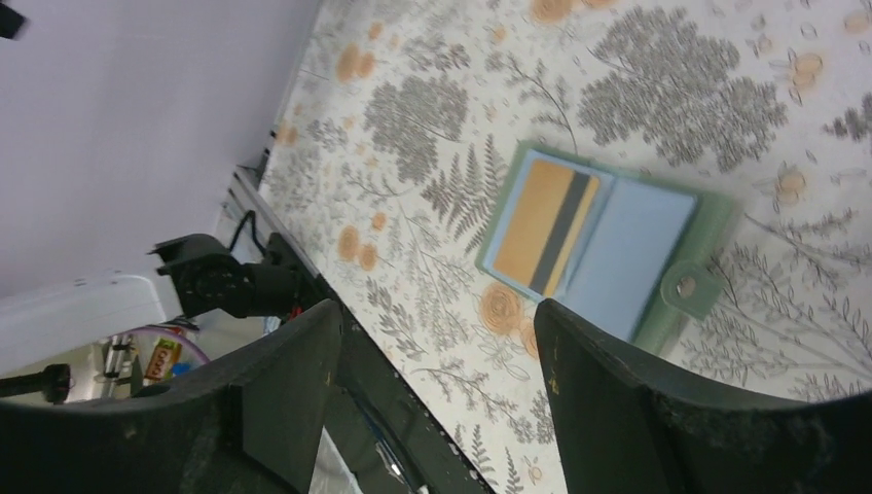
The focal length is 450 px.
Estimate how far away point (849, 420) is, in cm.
3.9
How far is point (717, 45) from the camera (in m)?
0.252
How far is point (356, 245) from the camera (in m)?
0.477
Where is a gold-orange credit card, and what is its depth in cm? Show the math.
Position in the image: (558, 192)
Edge pixels: (519, 283), (568, 167)
Span in pixels = √((568 − 519)² + (283 − 167)²) = 126 px
Physical span ≈ 8.6 cm
Depth = focal length × physical span / span in pixels = 450 × 8.6 / 126 = 30.7 cm
